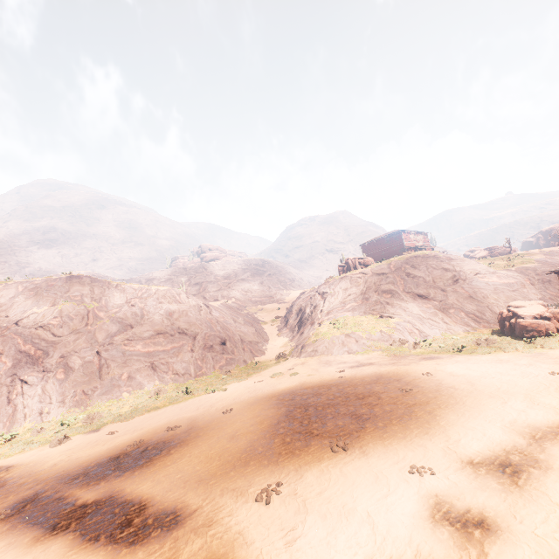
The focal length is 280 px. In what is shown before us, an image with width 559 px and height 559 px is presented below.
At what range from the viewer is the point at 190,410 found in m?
15.3

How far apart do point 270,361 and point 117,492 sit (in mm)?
18857

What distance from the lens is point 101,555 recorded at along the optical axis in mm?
5770

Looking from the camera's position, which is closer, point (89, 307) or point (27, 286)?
point (89, 307)

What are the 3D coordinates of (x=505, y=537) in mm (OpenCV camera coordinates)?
(3477, 3975, 4305)

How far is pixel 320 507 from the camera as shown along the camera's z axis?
5.98 metres

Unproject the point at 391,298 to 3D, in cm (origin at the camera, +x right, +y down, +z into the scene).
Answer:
(1101, 184, 2741)

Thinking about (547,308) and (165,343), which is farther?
(165,343)

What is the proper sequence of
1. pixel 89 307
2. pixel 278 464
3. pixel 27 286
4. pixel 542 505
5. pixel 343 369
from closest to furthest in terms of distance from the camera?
1. pixel 542 505
2. pixel 278 464
3. pixel 343 369
4. pixel 89 307
5. pixel 27 286

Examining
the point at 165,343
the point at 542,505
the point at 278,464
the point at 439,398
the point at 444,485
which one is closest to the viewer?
the point at 542,505

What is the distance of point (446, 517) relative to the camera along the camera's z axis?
16.1ft

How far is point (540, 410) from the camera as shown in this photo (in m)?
8.17

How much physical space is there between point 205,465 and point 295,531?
4.33 meters

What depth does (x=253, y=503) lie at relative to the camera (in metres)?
6.48

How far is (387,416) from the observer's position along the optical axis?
988 centimetres

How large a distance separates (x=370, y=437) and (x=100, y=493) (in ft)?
27.0

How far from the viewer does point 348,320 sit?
26406 mm

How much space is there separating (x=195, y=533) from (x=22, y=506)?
666cm

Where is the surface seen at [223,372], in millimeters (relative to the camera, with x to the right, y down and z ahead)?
(-4787, 7904, 23750)

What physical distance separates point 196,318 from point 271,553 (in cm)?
2521

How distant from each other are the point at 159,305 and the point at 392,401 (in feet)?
78.8

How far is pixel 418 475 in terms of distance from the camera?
632 cm

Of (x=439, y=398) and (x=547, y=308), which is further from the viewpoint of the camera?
(x=547, y=308)
